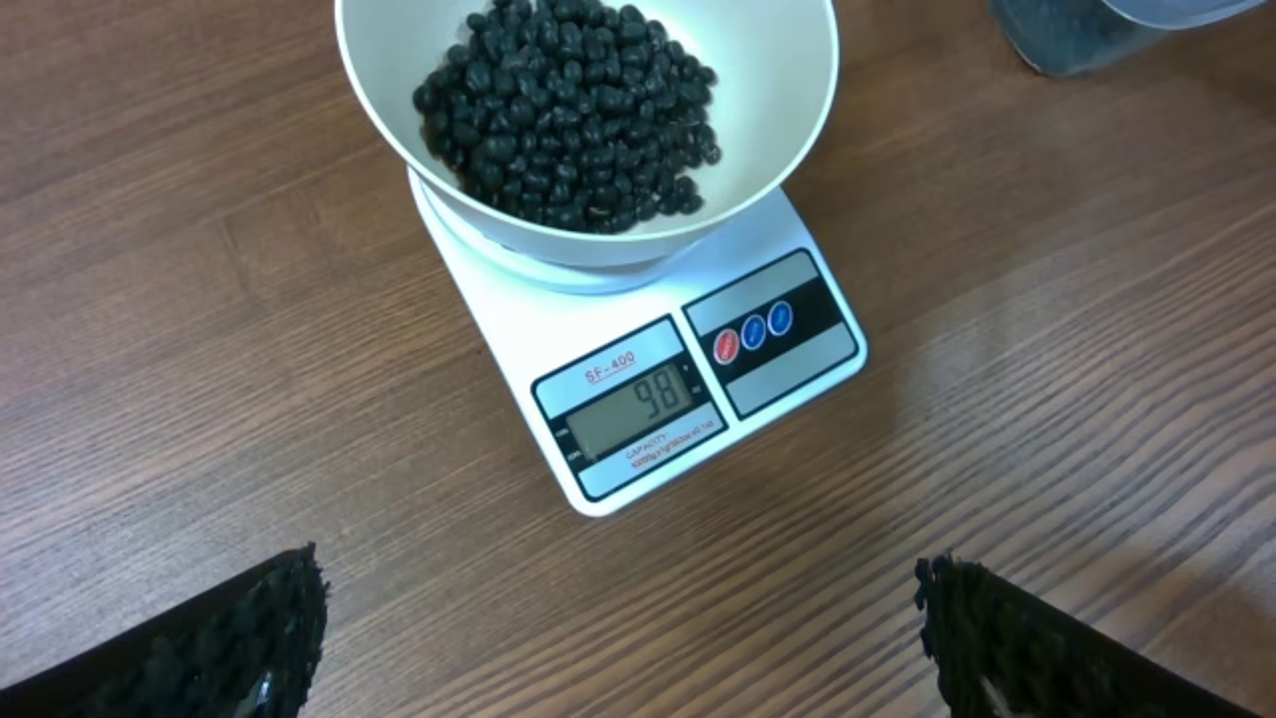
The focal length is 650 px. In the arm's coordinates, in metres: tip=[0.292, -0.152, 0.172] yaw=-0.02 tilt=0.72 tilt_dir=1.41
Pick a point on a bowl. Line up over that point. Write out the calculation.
Bowl: at (764, 40)
Going straight down, the gripper lands at: (584, 550)
Gap right in the image ≈ 0.064 m
Gap up in the image ≈ 0.199 m
Image right, in the arm's axes = (cos(yaw), sin(yaw)) = (cos(-0.02), sin(-0.02)) = (1.000, -0.020)
Image up, in the arm's axes = (-sin(yaw), cos(yaw)) = (0.020, 1.000)
Move = gap right · image right + gap up · image up = 0.064 · (1.000, -0.020) + 0.199 · (0.020, 1.000) = (0.068, 0.198) m
Target = tip + move = (0.292, -0.152) + (0.068, 0.198) = (0.360, 0.046) m
Distance to move = √(0.068² + 0.198²) = 0.209 m
Lined up to begin with (within 0.02 m)? 0.209 ≥ 0.02, so no
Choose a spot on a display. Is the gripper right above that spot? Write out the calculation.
Display: at (652, 397)
Going straight down, the gripper lands at: (584, 550)
Gap right in the image ≈ 0.027 m
Gap up in the image ≈ 0.063 m
Image right, in the arm's axes = (cos(yaw), sin(yaw)) = (cos(-0.02), sin(-0.02)) = (1.000, -0.020)
Image up, in the arm's axes = (-sin(yaw), cos(yaw)) = (0.020, 1.000)
Move = gap right · image right + gap up · image up = 0.027 · (1.000, -0.020) + 0.063 · (0.020, 1.000) = (0.028, 0.062) m
Target = tip + move = (0.292, -0.152) + (0.028, 0.062) = (0.320, -0.090) m
Distance to move = √(0.028² + 0.062²) = 0.068 m
Lined up (within 0.02 m)? 0.068 ≥ 0.02, so no
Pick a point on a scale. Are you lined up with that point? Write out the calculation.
Scale: at (662, 352)
Going straight down, the gripper lands at: (584, 550)
Gap right in the image ≈ 0.030 m
Gap up in the image ≈ 0.082 m
Image right, in the arm's axes = (cos(yaw), sin(yaw)) = (cos(-0.02), sin(-0.02)) = (1.000, -0.020)
Image up, in the arm's axes = (-sin(yaw), cos(yaw)) = (0.020, 1.000)
Move = gap right · image right + gap up · image up = 0.030 · (1.000, -0.020) + 0.082 · (0.020, 1.000) = (0.032, 0.081) m
Target = tip + move = (0.292, -0.152) + (0.032, 0.081) = (0.324, -0.071) m
Distance to move = √(0.032² + 0.081²) = 0.087 m
Lined up (within 0.02 m)? 0.087 ≥ 0.02, so no
